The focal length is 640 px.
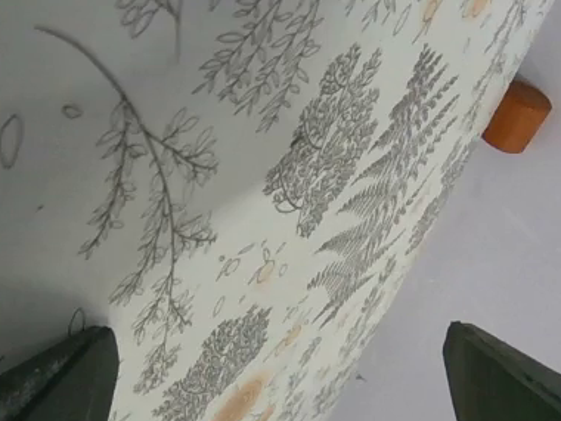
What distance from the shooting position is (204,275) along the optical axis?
176mm

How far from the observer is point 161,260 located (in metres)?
0.152

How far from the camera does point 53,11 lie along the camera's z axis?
0.293ft

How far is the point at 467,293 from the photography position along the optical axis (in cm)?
42.5

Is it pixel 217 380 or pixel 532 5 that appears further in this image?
pixel 532 5

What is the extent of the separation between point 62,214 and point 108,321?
0.043m

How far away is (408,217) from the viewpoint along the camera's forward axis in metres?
0.331

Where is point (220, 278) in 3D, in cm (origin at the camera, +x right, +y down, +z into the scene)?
(-1.7, 2.0, 18.5)

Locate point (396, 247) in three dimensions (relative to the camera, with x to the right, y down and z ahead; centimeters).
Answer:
(6.3, 2.1, 35.0)

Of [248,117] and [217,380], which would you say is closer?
[248,117]

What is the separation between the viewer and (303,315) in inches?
10.92

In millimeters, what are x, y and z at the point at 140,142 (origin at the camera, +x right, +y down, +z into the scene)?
(-26, -13, 121)

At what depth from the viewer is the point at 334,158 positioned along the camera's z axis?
8.01 inches

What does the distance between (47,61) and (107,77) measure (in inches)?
0.49

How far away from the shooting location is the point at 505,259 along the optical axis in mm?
399

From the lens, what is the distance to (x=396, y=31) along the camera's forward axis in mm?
185

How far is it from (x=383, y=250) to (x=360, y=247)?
0.136ft

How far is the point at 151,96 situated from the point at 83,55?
1.9 cm

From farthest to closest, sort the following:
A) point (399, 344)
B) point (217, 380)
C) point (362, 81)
point (399, 344), point (217, 380), point (362, 81)

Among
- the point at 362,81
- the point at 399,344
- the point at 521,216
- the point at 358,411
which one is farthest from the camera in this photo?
the point at 358,411

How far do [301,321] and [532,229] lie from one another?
0.580 feet

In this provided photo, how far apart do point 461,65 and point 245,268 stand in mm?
124
